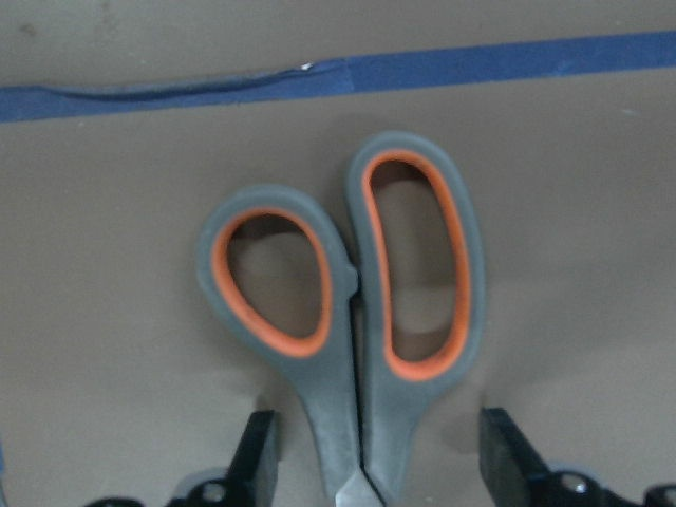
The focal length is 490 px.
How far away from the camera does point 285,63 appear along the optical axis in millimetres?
135

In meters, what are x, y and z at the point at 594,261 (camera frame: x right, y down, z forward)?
(0.076, 0.002, 0.145)

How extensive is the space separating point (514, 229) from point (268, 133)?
0.076 m

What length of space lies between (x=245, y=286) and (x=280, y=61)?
0.064m

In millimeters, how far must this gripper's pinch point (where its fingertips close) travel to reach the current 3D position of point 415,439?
15

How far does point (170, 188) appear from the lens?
139 mm

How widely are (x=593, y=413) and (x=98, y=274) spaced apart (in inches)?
6.09

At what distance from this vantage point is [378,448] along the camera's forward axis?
141 millimetres

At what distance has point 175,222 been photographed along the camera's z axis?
5.51 inches

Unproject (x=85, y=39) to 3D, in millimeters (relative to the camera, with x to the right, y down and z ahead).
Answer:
(-69, -58, 132)

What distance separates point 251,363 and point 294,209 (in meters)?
0.049

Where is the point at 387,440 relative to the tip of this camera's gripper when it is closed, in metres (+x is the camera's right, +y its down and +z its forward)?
(0.001, -0.005, -0.020)

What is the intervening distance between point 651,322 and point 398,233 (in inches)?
3.23

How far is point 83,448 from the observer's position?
0.486 feet

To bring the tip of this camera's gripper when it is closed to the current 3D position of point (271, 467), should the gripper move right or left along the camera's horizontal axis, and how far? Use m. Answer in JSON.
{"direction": "left", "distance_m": 0.032}

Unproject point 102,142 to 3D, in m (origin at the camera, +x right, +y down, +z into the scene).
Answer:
(-0.066, -0.031, 0.136)

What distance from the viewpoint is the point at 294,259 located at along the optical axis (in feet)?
0.467

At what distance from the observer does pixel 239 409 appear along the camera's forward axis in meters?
0.148

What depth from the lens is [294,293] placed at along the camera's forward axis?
0.144 meters

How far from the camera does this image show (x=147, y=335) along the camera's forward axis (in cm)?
14.4

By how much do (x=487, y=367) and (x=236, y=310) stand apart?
77 mm
